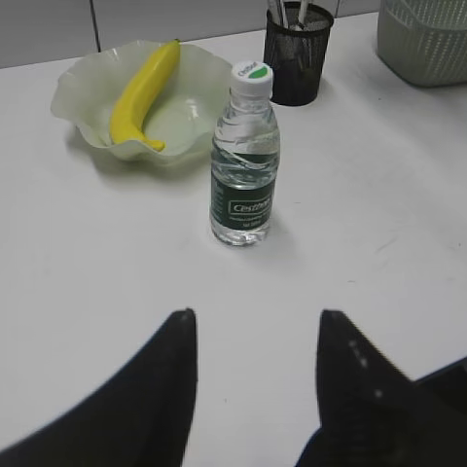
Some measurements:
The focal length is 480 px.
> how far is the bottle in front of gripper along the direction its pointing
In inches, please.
10.4 in.
